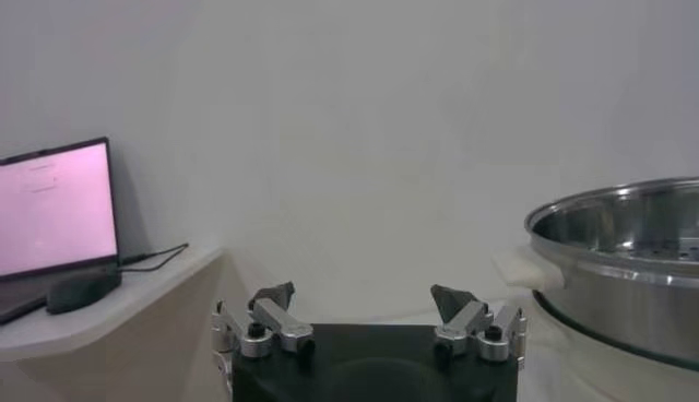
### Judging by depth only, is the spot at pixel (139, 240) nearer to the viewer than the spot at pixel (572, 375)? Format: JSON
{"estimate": false}

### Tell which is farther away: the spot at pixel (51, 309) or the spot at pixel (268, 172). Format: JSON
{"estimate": "spot at pixel (268, 172)"}

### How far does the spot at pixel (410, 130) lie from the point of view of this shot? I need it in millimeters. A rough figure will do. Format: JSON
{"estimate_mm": 643}

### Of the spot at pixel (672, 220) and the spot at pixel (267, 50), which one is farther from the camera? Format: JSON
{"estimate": "spot at pixel (267, 50)"}

